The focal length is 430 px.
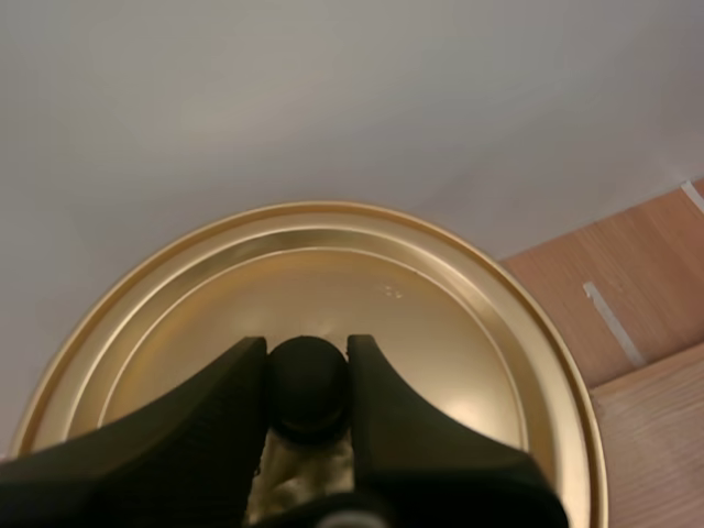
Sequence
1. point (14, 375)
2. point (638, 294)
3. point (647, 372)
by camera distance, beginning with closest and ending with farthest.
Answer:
point (14, 375)
point (647, 372)
point (638, 294)

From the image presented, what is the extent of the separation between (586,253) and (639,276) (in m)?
0.06

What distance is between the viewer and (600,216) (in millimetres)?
457

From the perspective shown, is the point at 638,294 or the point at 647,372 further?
the point at 638,294

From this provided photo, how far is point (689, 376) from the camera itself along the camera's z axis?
389 millimetres

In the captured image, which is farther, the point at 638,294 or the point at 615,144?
the point at 638,294

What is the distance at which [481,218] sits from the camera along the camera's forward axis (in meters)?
0.38

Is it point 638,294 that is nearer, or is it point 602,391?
point 602,391

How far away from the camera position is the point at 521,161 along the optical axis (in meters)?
0.32

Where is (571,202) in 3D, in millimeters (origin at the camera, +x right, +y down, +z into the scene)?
(201, -57, 404)

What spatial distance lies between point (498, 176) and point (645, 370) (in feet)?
0.74

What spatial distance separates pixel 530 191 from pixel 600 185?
0.08 meters

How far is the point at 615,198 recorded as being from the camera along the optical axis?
1.409ft

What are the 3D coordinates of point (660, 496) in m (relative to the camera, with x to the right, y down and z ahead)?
(0.251, 0.195, 0.354)

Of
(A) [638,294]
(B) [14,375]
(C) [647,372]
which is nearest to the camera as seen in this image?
(B) [14,375]

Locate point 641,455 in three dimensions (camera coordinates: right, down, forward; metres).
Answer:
(0.245, 0.168, 0.367)

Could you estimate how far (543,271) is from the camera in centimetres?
45.0

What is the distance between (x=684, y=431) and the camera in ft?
1.22

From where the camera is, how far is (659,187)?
45.2cm

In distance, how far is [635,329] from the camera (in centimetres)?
41.8

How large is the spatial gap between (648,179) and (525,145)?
203mm

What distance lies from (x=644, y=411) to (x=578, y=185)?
0.696ft

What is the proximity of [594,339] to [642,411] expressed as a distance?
7.4cm
